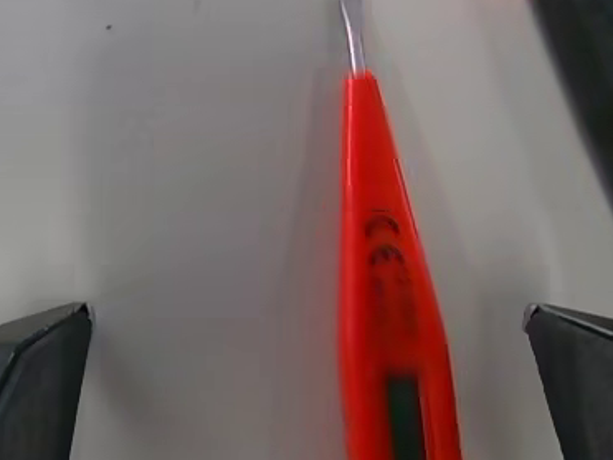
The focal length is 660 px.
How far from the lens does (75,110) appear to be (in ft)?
0.349

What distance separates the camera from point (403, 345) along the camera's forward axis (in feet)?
0.317

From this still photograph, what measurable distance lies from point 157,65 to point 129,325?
0.043 metres

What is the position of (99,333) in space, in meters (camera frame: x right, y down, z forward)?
(-0.032, 0.016, 0.099)

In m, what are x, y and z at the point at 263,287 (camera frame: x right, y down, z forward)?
(-0.007, 0.009, 0.104)

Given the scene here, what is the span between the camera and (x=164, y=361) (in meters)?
0.099

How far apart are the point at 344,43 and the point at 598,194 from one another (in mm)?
52

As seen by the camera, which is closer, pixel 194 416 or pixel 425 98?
pixel 194 416

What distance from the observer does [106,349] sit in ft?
0.323

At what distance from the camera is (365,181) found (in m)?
0.103

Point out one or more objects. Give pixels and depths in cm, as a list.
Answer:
- tester screwdriver (389, 391): 9.5 cm

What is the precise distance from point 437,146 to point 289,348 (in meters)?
0.043

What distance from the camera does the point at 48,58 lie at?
0.107m

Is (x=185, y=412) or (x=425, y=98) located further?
(x=425, y=98)

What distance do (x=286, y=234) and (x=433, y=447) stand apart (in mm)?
40

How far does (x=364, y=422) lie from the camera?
94 mm

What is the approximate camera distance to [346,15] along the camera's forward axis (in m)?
0.119
